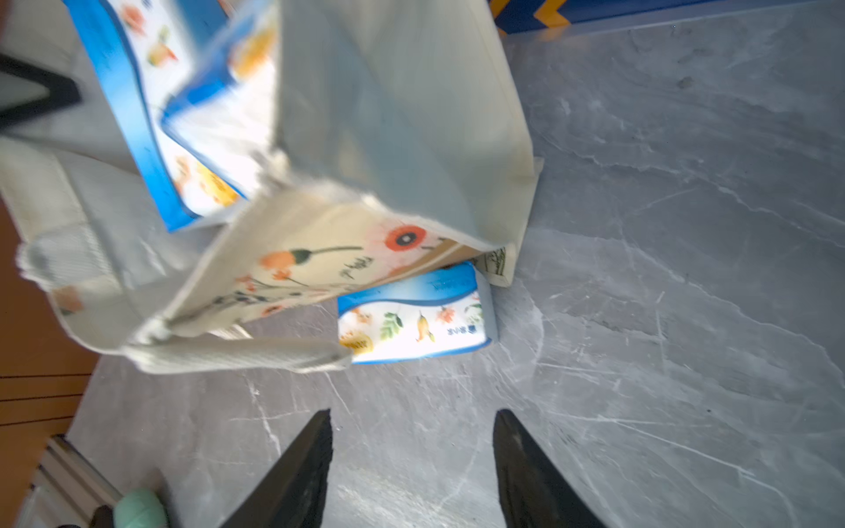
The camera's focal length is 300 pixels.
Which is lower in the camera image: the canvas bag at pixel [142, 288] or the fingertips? In the camera image, the fingertips appear lower than the canvas bag at pixel [142, 288].
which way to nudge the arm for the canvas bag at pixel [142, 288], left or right Pretty sure it's left.
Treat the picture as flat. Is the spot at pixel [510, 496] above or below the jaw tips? The spot at pixel [510, 496] appears below the jaw tips in the picture.
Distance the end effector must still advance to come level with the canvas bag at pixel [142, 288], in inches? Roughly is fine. 4 in in the pointing direction.
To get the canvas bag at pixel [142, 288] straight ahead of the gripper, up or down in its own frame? It's down in the gripper's frame.
